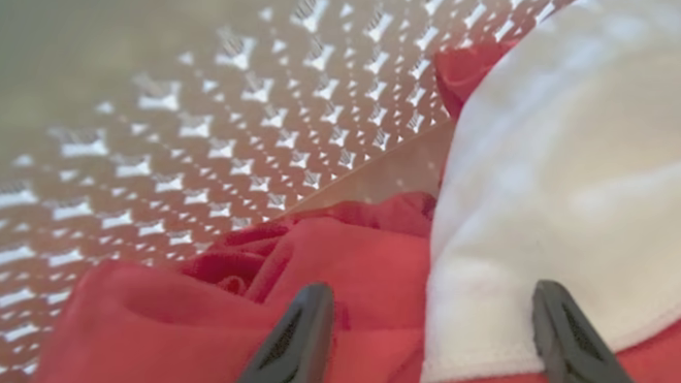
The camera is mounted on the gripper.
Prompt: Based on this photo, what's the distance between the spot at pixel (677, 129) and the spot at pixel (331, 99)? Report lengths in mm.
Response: My estimate is 85 mm.

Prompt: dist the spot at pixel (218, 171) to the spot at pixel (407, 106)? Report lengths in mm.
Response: Just about 56 mm.

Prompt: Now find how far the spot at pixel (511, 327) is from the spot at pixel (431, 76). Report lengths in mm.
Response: Somewhere around 74 mm.

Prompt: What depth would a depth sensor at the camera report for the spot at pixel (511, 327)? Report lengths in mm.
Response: 96 mm or so.

